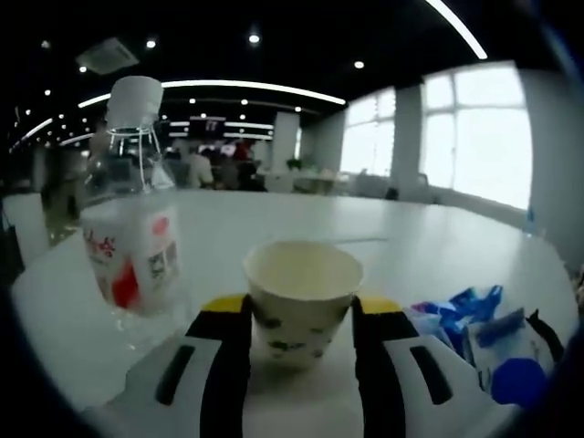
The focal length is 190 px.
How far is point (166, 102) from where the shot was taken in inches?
143.39

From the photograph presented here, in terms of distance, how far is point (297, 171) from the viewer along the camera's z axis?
3.546 m

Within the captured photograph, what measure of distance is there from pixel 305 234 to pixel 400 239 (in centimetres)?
22.8

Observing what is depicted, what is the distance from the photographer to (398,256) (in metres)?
0.315

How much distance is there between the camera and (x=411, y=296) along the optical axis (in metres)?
0.196

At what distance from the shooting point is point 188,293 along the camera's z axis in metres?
0.167

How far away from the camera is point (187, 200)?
606 mm

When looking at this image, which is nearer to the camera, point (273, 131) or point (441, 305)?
point (441, 305)

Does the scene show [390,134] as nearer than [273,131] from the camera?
Yes

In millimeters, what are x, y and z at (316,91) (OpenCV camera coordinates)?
(376, -2865, 3884)

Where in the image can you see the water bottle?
[128, 237]

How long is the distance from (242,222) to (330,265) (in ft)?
1.116

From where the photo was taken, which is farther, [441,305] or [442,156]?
[442,156]

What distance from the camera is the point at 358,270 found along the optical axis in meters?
0.111

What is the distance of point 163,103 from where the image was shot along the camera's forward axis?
3.639m

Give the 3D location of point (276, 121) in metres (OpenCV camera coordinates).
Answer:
(-0.703, -2.692, 5.182)

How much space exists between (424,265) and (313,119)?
6073mm

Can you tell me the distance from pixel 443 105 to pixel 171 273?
3.233 m
